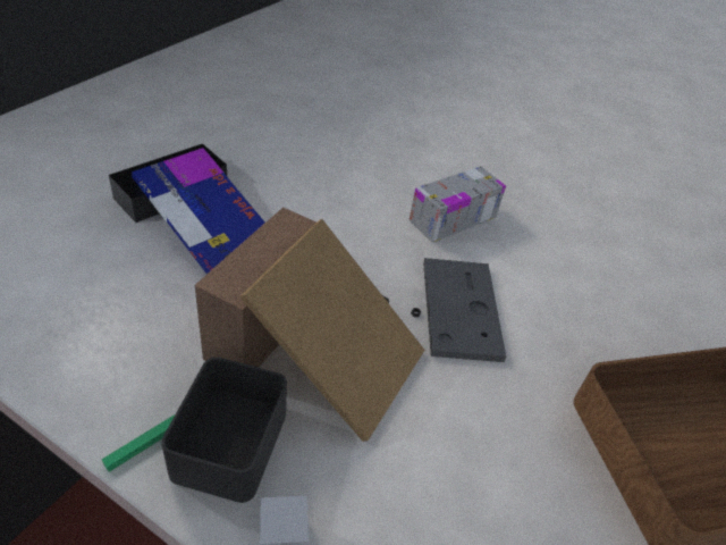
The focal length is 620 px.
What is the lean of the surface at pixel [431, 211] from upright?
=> approx. 1 deg
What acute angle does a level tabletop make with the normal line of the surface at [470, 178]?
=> approx. 90 deg
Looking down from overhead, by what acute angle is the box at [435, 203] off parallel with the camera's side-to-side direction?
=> approx. 34 deg
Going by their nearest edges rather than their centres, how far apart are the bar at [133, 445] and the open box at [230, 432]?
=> approx. 0.8 cm
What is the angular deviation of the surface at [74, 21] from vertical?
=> approx. 0 deg
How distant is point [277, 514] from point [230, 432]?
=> approx. 10.6 cm
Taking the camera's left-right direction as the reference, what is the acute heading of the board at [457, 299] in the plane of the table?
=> approx. 89 deg
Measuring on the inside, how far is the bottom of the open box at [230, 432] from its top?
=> approx. 4.8 cm
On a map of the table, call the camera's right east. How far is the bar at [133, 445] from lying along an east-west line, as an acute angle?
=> approx. 43 deg
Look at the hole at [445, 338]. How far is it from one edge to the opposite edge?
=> approx. 1.4 cm
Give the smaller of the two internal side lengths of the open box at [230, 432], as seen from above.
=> approx. 7.2 cm
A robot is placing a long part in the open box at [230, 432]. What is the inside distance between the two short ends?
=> approx. 9.3 cm
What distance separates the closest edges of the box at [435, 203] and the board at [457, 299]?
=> approx. 3.9 cm
